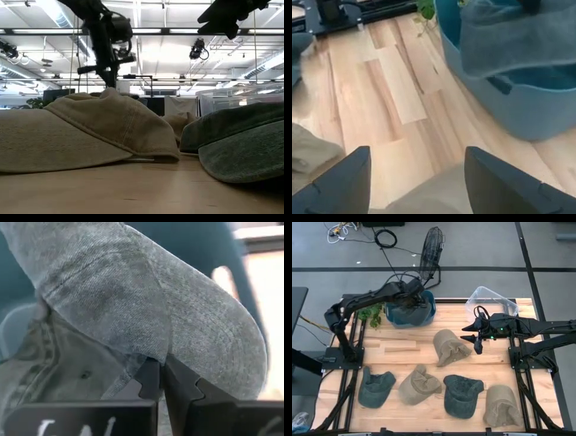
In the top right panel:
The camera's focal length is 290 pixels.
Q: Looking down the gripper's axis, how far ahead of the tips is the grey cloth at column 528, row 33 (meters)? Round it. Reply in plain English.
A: For the fingertips to be even with the grey cloth at column 528, row 33, the arm must advance 0.20 m.
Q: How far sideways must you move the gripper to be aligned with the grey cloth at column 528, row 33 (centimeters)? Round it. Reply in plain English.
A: With respect to the gripper tips, the lateral displacement of the grey cloth at column 528, row 33 is 13 cm right.
